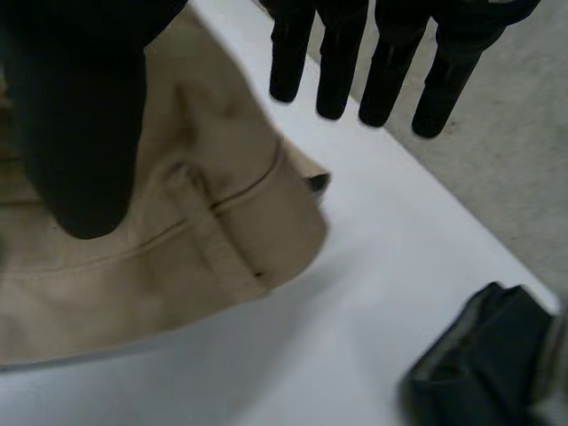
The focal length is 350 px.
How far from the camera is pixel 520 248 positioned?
515 millimetres

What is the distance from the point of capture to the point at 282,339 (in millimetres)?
200

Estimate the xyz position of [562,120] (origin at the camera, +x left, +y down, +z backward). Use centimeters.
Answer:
(-37.1, -11.9, -45.7)

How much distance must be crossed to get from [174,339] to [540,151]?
53.3 cm

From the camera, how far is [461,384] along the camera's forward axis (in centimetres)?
17.4

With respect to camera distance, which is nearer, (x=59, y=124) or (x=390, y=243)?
(x=59, y=124)

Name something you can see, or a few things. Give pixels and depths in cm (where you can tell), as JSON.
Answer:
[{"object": "dark cloth", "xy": [479, 364], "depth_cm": 19.8}, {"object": "waistband", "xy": [222, 240]}]

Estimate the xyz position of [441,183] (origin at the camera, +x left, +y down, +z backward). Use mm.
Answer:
(-261, -44, -567)

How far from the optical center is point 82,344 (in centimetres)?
14.5

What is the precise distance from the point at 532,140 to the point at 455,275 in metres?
0.26

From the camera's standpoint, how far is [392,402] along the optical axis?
21.1cm

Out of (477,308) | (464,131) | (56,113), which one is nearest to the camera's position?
(56,113)

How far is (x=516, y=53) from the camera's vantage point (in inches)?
18.63

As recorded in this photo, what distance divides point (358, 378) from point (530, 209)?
0.44m

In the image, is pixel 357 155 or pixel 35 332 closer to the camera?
pixel 35 332

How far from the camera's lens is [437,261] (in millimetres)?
368

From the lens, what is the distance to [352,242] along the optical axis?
30.4 cm
